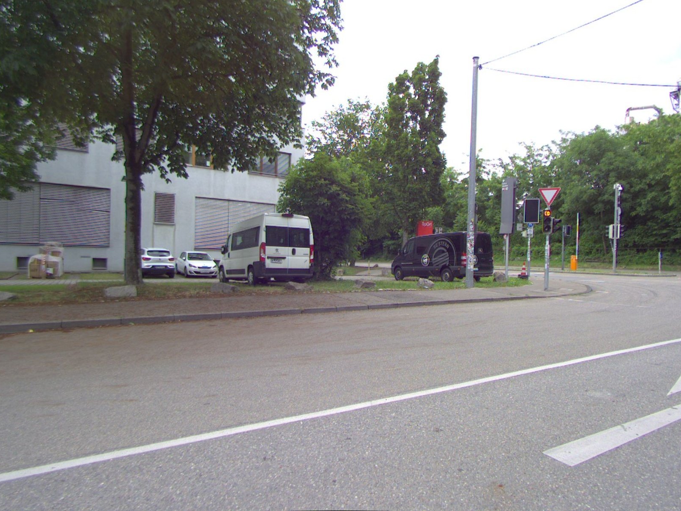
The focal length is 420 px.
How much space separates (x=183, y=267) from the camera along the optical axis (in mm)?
24549

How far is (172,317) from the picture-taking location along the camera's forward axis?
8.90 meters

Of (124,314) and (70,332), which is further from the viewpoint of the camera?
(124,314)

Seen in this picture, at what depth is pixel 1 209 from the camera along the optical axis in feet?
75.5

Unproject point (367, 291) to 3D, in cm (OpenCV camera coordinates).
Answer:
(88, 113, 1360)

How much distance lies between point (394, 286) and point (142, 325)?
9.22 meters

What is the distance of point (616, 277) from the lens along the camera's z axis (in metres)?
23.8

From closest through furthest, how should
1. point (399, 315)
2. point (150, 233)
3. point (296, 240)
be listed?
point (399, 315)
point (296, 240)
point (150, 233)

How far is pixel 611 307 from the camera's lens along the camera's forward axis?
1178cm

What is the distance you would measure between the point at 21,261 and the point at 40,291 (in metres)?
16.4

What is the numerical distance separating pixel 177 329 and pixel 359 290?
281 inches

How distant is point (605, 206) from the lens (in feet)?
143

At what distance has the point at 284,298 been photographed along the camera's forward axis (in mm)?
11525

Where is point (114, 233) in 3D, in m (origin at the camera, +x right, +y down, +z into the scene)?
(-13.89, -1.32, 25.84)

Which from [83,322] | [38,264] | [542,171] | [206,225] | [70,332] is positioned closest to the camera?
[70,332]

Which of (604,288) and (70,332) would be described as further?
(604,288)

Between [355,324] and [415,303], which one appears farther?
[415,303]

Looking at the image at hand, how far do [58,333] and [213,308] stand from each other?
9.90 ft

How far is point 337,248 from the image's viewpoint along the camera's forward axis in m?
18.9

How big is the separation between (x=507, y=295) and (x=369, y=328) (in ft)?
27.0

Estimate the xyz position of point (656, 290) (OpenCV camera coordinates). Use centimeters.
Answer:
(1255, 132, 1660)

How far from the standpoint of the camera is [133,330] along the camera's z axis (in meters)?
7.63

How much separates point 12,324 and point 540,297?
14259 mm
